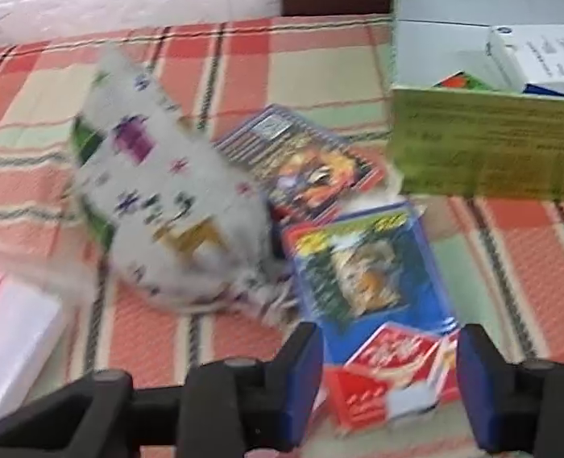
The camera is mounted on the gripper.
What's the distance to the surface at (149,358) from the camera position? Somewhere near 10.4 inches.
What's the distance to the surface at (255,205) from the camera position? Somewhere near 10.1 inches.
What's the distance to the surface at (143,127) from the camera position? Somewhere near 10.4 inches.
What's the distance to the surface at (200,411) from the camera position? Somewhere near 3.4 inches.
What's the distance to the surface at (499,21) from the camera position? Somewhere near 17.0 inches.
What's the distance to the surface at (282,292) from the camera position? Somewhere near 10.2 inches.
